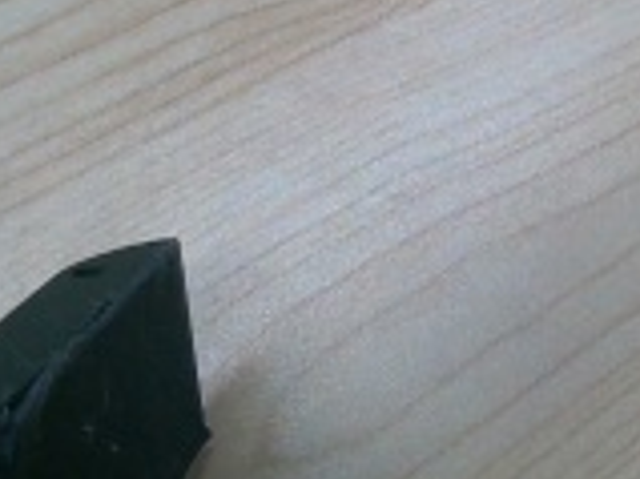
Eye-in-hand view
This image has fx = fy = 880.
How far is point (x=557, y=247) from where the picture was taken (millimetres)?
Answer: 108 mm.
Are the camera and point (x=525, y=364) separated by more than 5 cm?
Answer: Yes.
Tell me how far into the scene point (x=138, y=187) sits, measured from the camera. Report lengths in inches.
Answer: 4.8 in.
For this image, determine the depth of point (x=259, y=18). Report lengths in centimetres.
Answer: 13.3 cm.
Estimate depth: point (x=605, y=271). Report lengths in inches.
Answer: 4.1 in.
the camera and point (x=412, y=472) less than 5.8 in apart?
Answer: Yes.
